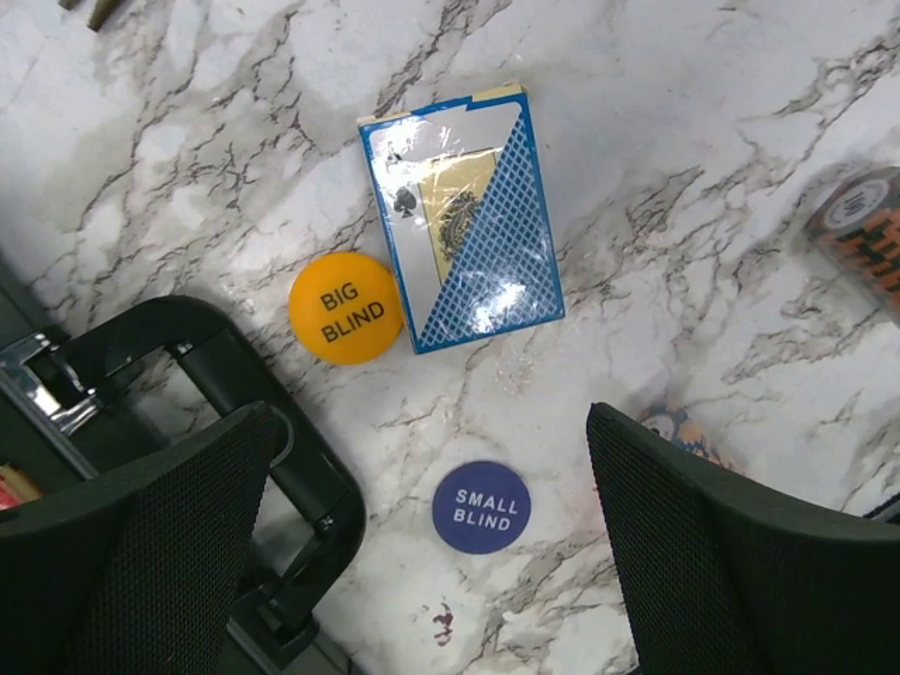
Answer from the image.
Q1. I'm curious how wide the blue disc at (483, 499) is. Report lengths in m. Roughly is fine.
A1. 0.05 m

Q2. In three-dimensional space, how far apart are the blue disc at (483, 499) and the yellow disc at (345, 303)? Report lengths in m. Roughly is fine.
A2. 0.11 m

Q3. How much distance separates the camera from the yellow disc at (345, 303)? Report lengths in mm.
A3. 236 mm

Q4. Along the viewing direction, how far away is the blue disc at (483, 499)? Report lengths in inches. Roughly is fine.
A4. 10 in

